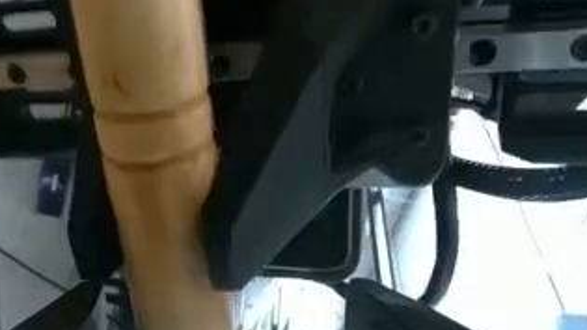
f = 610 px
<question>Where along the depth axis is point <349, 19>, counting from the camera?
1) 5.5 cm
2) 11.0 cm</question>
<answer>2</answer>
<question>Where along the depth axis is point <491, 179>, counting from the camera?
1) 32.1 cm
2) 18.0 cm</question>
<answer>2</answer>
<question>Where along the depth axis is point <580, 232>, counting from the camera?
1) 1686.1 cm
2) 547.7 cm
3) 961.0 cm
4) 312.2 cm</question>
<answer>4</answer>
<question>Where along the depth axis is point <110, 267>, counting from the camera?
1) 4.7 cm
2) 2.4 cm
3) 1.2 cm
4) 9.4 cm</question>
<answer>4</answer>
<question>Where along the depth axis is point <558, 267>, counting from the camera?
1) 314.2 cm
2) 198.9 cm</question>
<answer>1</answer>
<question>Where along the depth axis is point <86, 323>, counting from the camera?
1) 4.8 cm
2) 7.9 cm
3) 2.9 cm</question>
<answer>2</answer>
